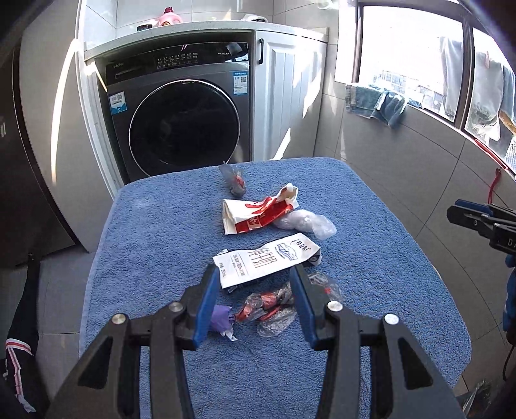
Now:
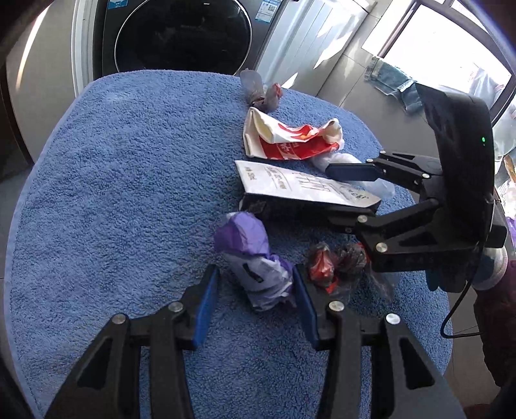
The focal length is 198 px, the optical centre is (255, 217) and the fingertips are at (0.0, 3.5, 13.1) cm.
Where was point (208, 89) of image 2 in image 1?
[200, 186]
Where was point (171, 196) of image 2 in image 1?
[181, 267]
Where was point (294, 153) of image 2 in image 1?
[259, 223]
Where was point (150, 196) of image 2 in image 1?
[170, 268]
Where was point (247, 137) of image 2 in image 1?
[224, 220]
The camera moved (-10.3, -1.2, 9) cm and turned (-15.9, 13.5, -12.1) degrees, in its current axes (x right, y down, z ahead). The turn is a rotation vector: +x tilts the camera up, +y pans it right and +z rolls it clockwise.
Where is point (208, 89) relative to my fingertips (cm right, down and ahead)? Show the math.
In image 1: (200, 186)
Lens distortion: too large to triangulate
Estimated depth ≈ 23.9 cm
Right of the camera ≈ -6.8 cm
Down from the camera ≈ -18.5 cm
From the fingertips = (right, down, depth) - fingertips = (-6.8, -18.5, 23.9) - (0.0, 3.5, 13.1) = (-6.8, -22.0, 10.8) cm
Between the fingers? no
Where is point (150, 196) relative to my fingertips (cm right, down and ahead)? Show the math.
In image 1: (170, 268)
Lens distortion: too large to triangulate
Estimated depth ≈ 13.7 cm
Right of the camera ≈ -8.0 cm
Down from the camera ≈ -1.6 cm
From the fingertips = (right, down, depth) - fingertips = (-8.0, -1.6, 13.7) - (0.0, 3.5, 13.1) = (-8.0, -5.1, 0.6) cm
Between the fingers? no
